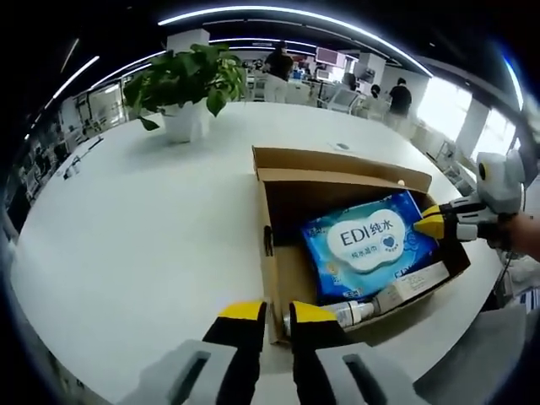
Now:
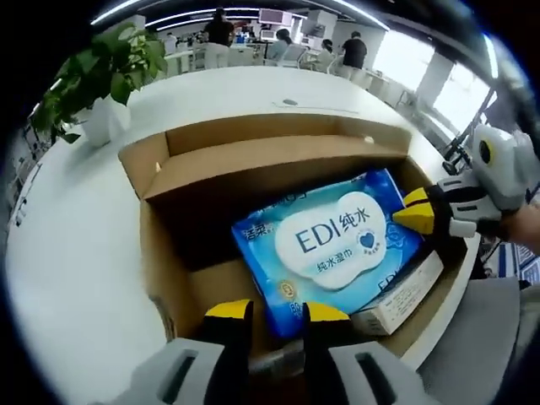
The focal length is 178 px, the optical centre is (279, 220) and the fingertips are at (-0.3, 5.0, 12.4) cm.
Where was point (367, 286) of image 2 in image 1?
[386, 274]
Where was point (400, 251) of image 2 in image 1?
[414, 252]
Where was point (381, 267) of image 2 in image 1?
[398, 262]
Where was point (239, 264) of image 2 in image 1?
[300, 249]
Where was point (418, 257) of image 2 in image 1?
[427, 261]
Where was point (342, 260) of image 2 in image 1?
[369, 252]
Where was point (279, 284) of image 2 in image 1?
[327, 263]
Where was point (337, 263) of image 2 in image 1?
[366, 254]
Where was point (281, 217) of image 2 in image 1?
[332, 223]
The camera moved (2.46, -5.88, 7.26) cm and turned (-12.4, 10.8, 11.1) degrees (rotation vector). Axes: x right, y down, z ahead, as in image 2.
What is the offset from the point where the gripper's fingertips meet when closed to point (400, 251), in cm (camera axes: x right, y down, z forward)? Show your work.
In image 1: (414, 252)
Lens distortion: large, but it has little effect on this depth
Corrected for the turn = (414, 252) rotated by (12.4, -10.8, -11.1) degrees = (367, 191)
Disparity in y = 191 − 251 = -60 px
Pixels from centre = 191 − 220 = -29 px
Depth = (focal length × move down − pixels from centre × move ahead) ÷ disparity = (178 × (-5.88) − (-29) × 7.26) ÷ (-60) = (-1046.64 − (-210.54)) ÷ (-60) = -836.1 ÷ (-60) = 13.9 cm
Right of the camera ≈ 11.5 cm
Down from the camera ≈ 2.9 cm
Offset = (right, down, depth) − fingertips = (11.5, 2.9, 13.9) − (-0.3, 5.0, 12.4) = (11.8, -2.1, 1.5) cm
Would closing now pinch that exact spot? no
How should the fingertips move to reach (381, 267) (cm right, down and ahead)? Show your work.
In image 1: (398, 262)
Lens distortion: large, but it has little effect on this depth
Corrected for the turn = (398, 262) rotated by (12.4, -10.8, -11.1) degrees = (355, 203)
Disparity in y = 203 − 267 = -64 px
Pixels from centre = 203 − 220 = -17 px
Depth = (focal length × move down − pixels from centre × move ahead) ÷ disparity = (178 × (-5.88) − (-17) × 7.26) ÷ (-64) = (-1046.64 − (-123.42)) ÷ (-64) = -923.22 ÷ (-64) = 14.4 cm
Right of the camera ≈ 9.7 cm
Down from the camera ≈ 4.4 cm
Offset = (right, down, depth) − fingertips = (9.7, 4.4, 14.4) − (-0.3, 5.0, 12.4) = (10.0, -0.6, 2.0) cm
Would closing now pinch that exact spot? no
